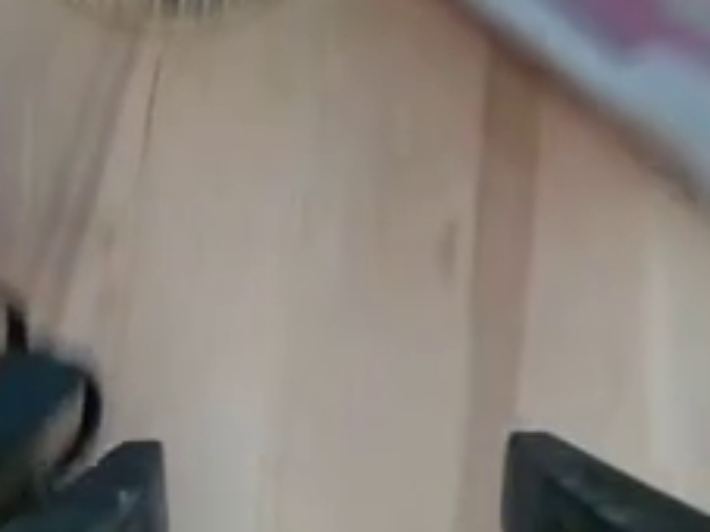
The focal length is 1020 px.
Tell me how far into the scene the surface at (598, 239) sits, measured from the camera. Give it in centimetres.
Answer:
26.4cm
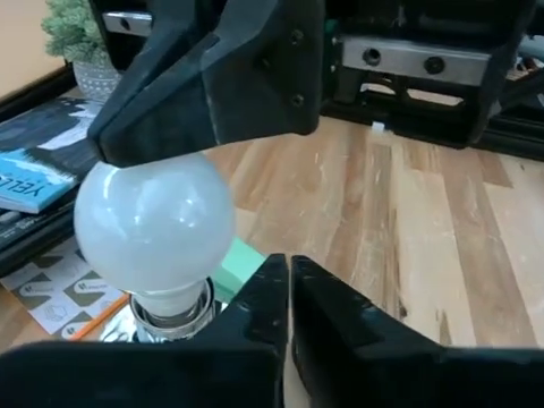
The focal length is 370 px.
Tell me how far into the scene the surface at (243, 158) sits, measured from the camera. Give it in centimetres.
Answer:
40.2cm
